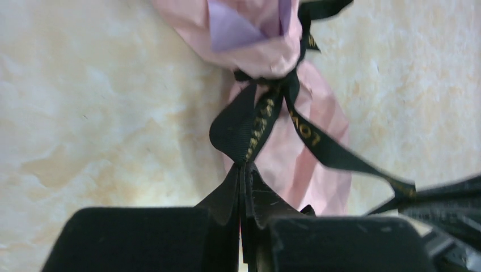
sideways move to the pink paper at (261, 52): Right 0.011 m.
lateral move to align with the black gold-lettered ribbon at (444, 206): Right 0.150 m.
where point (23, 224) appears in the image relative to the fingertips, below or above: Below.
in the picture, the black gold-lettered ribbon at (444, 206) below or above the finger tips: Below.
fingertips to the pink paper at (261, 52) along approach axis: 0.071 m.
